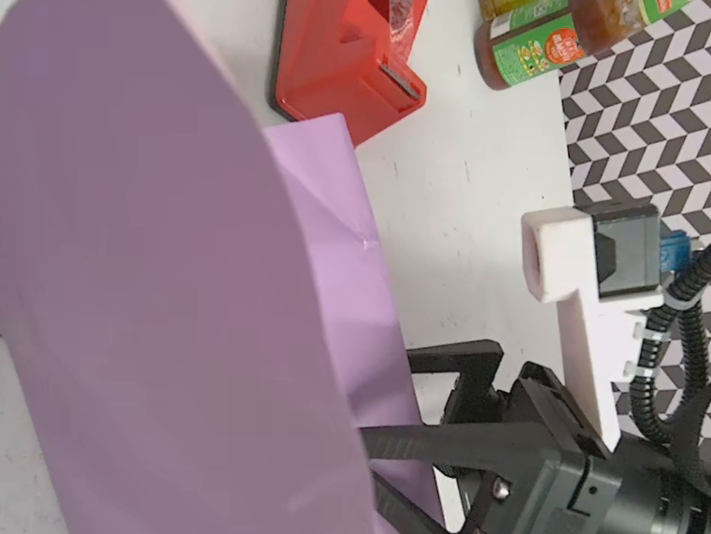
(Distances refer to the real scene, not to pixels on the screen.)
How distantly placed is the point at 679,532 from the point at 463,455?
0.101m

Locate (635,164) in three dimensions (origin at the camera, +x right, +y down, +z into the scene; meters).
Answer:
(0.321, -0.108, 0.737)

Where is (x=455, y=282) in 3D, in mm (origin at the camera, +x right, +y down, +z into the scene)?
(80, 14, 499)

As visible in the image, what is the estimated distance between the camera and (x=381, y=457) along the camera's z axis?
9.71 inches

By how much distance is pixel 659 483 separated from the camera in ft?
0.841

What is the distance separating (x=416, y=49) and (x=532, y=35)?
0.106 metres

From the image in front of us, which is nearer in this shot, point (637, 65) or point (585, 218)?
point (585, 218)

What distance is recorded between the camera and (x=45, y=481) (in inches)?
8.94

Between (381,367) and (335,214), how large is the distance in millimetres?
62

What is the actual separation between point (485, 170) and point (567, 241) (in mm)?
321

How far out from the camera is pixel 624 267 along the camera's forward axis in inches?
10.03

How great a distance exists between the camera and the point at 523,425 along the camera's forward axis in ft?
0.780

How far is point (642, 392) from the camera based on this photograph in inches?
10.32

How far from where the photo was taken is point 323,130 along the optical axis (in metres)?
0.255

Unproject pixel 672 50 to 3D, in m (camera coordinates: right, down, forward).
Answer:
(0.348, -0.221, 0.715)

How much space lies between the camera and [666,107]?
718mm

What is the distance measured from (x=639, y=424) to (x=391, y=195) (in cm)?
22.7

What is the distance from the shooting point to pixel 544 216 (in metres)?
0.260

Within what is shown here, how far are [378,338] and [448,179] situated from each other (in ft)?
0.890
